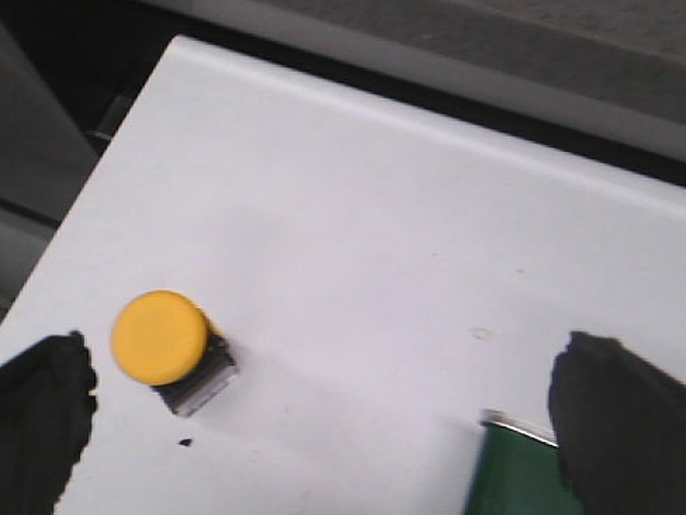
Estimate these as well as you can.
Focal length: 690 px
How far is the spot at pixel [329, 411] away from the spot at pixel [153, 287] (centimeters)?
11.2
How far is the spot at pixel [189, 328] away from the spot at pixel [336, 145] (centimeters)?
16.1
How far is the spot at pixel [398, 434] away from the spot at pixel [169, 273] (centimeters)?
14.3
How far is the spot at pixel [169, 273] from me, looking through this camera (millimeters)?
363
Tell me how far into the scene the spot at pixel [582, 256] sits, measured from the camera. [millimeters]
361
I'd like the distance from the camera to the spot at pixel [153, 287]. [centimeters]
36.0
